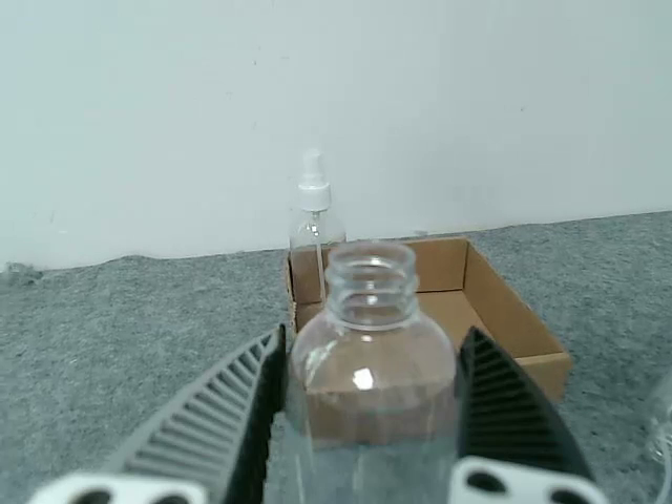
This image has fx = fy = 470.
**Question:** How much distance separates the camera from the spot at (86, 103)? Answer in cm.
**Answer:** about 45.8 cm

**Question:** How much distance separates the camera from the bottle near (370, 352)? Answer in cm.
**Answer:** about 11.0 cm

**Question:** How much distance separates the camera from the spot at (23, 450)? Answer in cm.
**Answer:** about 32.0 cm

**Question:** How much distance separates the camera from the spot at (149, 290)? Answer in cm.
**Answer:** about 47.2 cm

